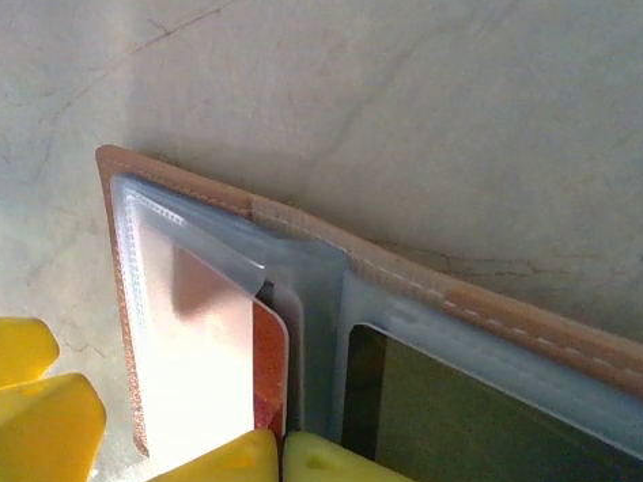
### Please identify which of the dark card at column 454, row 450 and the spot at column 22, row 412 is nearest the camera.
the dark card at column 454, row 450

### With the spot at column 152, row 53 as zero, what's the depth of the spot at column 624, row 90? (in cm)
-5cm

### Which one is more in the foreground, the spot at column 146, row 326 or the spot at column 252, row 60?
the spot at column 252, row 60

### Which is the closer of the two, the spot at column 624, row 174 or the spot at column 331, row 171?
the spot at column 624, row 174

